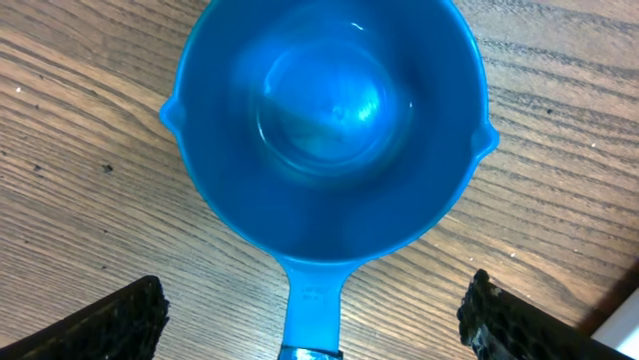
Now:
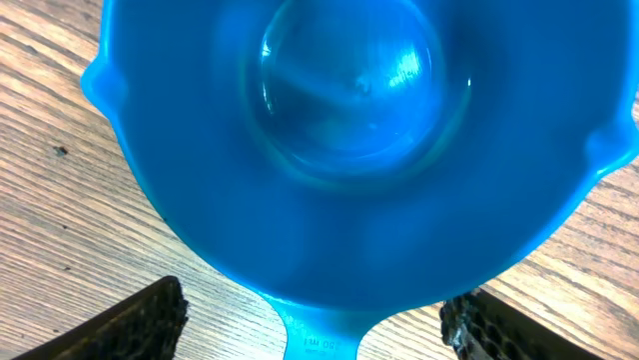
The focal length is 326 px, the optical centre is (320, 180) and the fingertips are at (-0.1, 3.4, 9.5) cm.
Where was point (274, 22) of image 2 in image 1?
[273, 68]
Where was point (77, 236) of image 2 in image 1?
[115, 239]
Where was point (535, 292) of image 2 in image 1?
[484, 267]
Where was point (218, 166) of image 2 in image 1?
[237, 169]
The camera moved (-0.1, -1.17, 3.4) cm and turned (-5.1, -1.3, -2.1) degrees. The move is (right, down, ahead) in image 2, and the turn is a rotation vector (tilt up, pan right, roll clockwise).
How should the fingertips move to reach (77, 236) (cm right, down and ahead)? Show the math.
In image 1: (115, 239)
Lens distortion: small
With the camera's turn undone = (115, 239) rotated by (5.1, 1.3, 2.1) degrees = (126, 202)
Parallax in x = 126 - 77 = 49 px
Pixels from centre = 126 - 320 = -194 px
Depth = (focal length * move right - pixels from centre * move ahead) / parallax = (326 * (-0.1) - (-194) * 3.4) / 49 = (-32.6 - (-659.6)) / 49 = 627 / 49 = 12.8 cm
Right of the camera ≈ -9.7 cm
Down from the camera ≈ 2.2 cm
Offset = (right, down, depth) - fingertips = (-9.7, 2.2, 12.8) - (-0.1, 3.4, 9.5) = (-9.6, -1.2, 3.3) cm
Is that point where the fingertips would close? no
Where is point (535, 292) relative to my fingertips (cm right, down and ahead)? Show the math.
In image 1: (484, 267)
Lens distortion: small
With the camera's turn undone = (484, 267) rotated by (5.1, 1.3, 2.1) degrees = (487, 243)
Parallax in y = 243 - 292 = -49 px
Pixels from centre = 243 - 180 = 63 px
Depth = (focal length * move down - pixels from centre * move ahead) / parallax = (326 * (-1.17) - 63 * 3.4) / (-49) = (-381.42 - 214.2) / (-49) = -595.62 / (-49) = 12.2 cm
Right of the camera = (x - centre x) * depth / focal length = (535 - 320) * 12.2 / 326 = 8.0 cm
Down from the camera = (y - centre y) * depth / focal length = (292 - 180) * 12.2 / 326 = 4.2 cm
Offset = (right, down, depth) - fingertips = (8.0, 4.2, 12.2) - (-0.1, 3.4, 9.5) = (8.1, 0.8, 2.7) cm
Is that point where the fingertips would close? no
